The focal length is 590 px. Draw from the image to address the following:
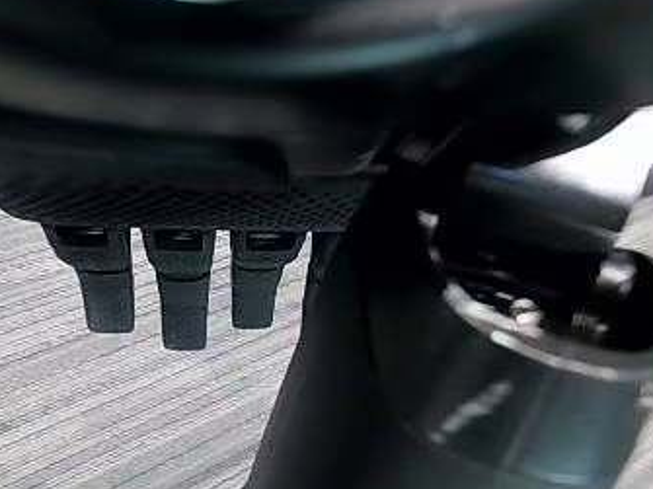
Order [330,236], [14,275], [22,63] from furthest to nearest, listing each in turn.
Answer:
[14,275] > [330,236] > [22,63]

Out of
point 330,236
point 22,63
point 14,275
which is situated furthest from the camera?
point 14,275

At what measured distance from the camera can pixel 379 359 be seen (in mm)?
60

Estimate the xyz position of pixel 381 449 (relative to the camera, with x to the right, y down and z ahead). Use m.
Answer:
(0.006, 0.021, 0.060)

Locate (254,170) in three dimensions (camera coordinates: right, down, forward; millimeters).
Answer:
(-8, -7, 63)

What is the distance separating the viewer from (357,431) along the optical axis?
62mm

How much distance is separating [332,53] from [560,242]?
3.1 cm

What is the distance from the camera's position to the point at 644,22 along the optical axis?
5.2 centimetres

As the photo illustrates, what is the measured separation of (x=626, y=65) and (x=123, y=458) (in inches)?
22.38

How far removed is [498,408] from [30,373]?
1.845 feet

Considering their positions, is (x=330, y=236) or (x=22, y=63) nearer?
(x=22, y=63)

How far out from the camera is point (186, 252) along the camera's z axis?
0.117 meters

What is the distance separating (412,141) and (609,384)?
0.094 ft

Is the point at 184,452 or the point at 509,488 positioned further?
the point at 184,452

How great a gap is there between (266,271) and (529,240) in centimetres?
7.6

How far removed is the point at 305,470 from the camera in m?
0.066

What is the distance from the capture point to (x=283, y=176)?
65mm

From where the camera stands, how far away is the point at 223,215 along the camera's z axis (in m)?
0.077

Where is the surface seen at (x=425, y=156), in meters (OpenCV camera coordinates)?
(0.010, -0.008, 0.063)

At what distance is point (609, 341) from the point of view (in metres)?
0.065

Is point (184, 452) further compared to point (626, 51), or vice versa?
point (184, 452)

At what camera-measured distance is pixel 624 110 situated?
5.9 centimetres

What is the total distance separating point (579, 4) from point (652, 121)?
19 mm
